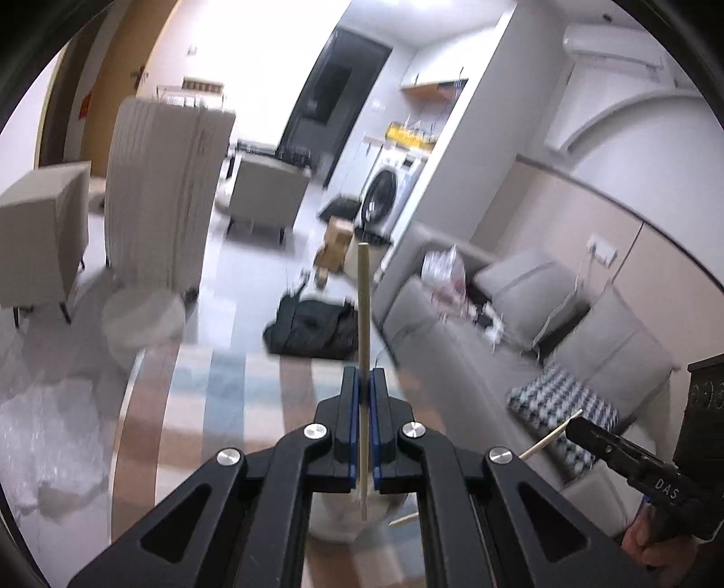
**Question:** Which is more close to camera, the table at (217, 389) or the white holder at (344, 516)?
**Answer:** white holder

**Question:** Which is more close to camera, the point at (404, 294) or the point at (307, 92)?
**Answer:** point at (404, 294)

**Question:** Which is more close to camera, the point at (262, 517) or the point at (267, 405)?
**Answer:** point at (262, 517)

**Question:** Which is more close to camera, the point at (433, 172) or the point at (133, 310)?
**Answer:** point at (133, 310)

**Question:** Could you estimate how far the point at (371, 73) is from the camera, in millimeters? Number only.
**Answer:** 2417

